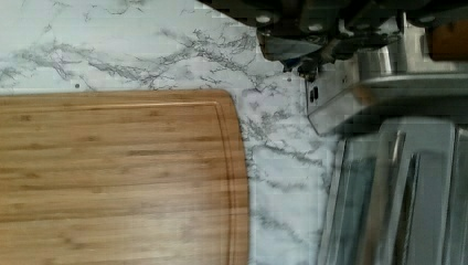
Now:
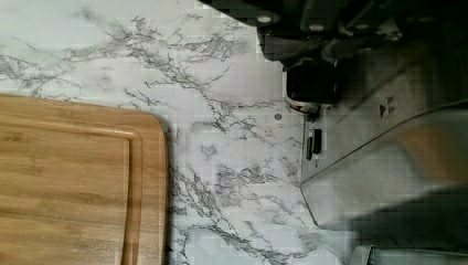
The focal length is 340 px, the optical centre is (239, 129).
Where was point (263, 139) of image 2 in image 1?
[283, 94]
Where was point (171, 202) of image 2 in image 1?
[241, 135]
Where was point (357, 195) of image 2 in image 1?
[337, 116]
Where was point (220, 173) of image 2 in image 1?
[262, 117]
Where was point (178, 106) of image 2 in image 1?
[232, 82]
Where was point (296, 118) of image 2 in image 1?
[300, 79]
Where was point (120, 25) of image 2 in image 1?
[187, 37]
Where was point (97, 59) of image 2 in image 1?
[180, 60]
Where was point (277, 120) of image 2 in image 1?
[289, 82]
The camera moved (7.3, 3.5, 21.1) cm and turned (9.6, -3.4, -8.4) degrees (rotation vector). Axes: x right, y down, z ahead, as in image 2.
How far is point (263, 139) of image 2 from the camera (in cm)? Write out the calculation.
Same point in image 1: (283, 94)
Lens distortion: small
With the camera's turn undone = (283, 94) rotated by (-9.6, 3.4, 8.4) degrees = (304, 159)
Disparity in x = 304 - 263 = 41 px
Pixels from centre = 304 - 239 = 65 px
Depth = (focal length * move right - pixels from centre * move ahead) / disparity = (340 * 7.3 - 65 * 21.1) / 41 = (2482 - 1371.5) / 41 = 1110.5 / 41 = 27.1 cm
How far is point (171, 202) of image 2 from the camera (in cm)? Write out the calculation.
Same point in image 1: (241, 135)
Lens distortion: small
With the camera's turn undone = (241, 135) rotated by (-9.6, 3.4, 8.4) degrees = (256, 194)
Disparity in x = 256 - 171 = 85 px
Pixels from centre = 256 - 239 = 17 px
Depth = (focal length * move right - pixels from centre * move ahead) / disparity = (340 * 7.3 - 17 * 21.1) / 85 = (2482 - 358.7) / 85 = 2123.3 / 85 = 25.0 cm
